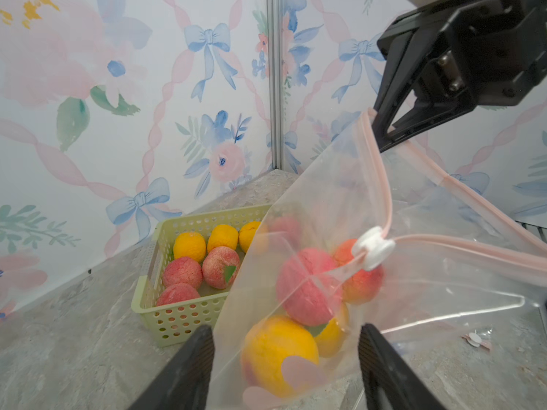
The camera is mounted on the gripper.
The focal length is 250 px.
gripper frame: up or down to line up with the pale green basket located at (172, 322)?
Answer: Down.
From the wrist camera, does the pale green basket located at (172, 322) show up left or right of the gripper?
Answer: Left.
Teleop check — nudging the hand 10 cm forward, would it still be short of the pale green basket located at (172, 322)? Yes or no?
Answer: Yes.
